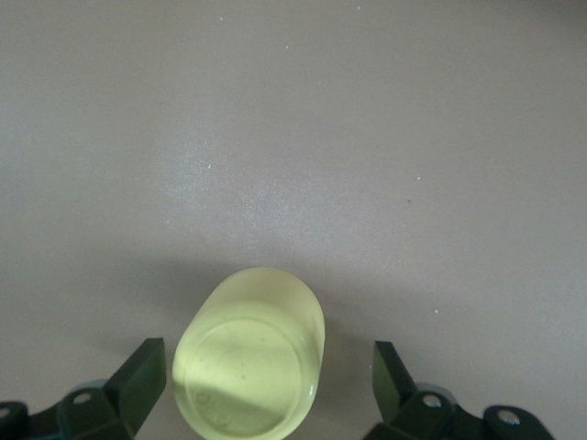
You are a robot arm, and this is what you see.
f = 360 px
* **gripper tip distance to the yellow cup at column 252, row 363:** 3cm.
